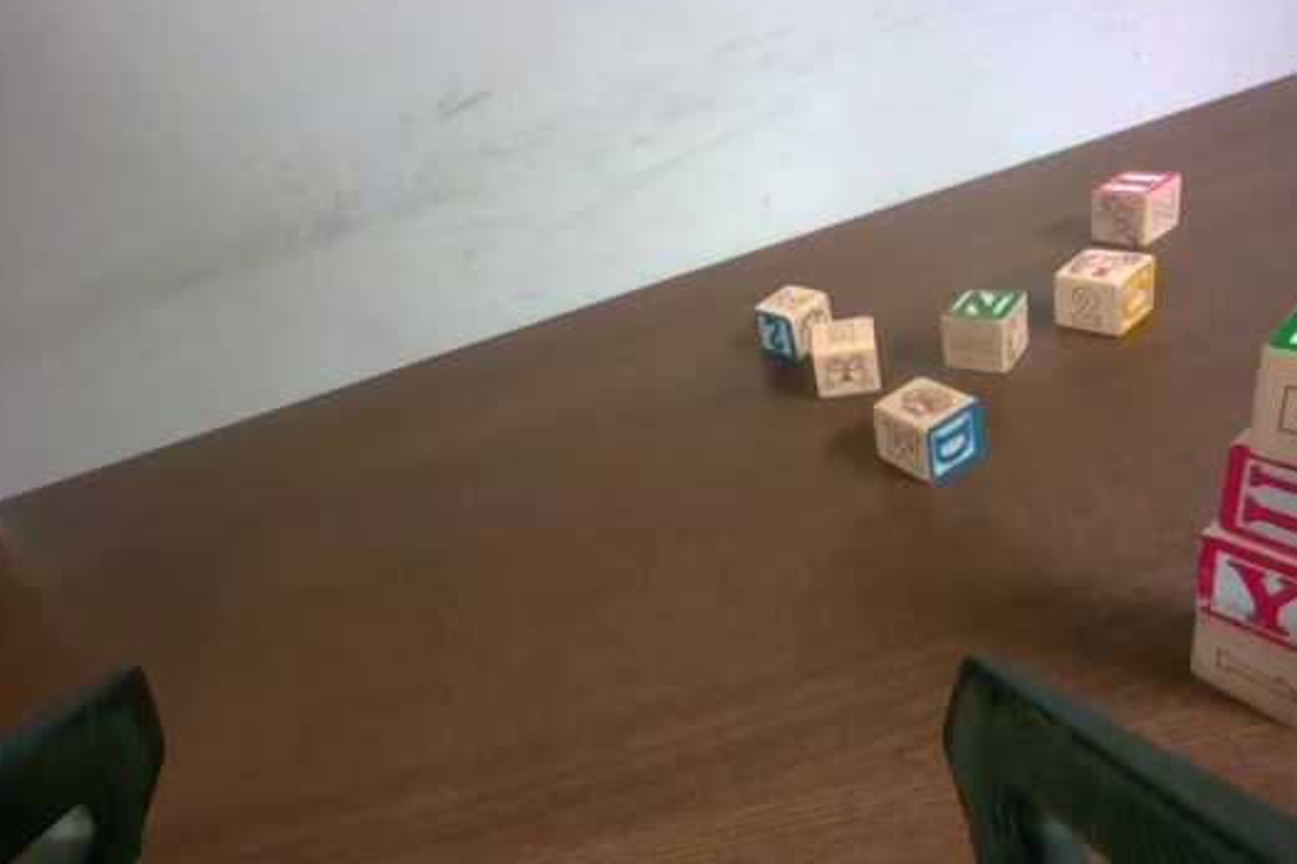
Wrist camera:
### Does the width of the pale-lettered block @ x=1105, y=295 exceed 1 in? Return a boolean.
true

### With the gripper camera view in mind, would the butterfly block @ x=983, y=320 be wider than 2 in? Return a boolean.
false

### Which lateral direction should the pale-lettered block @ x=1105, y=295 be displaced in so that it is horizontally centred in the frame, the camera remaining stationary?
left

